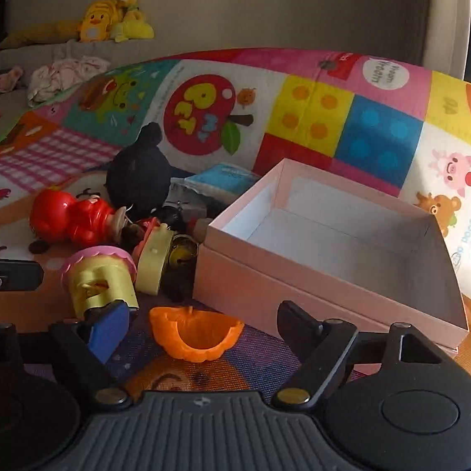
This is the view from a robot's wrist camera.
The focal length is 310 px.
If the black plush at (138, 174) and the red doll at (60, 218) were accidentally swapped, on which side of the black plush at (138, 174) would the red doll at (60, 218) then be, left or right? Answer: right
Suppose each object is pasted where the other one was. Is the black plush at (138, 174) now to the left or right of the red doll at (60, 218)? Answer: left
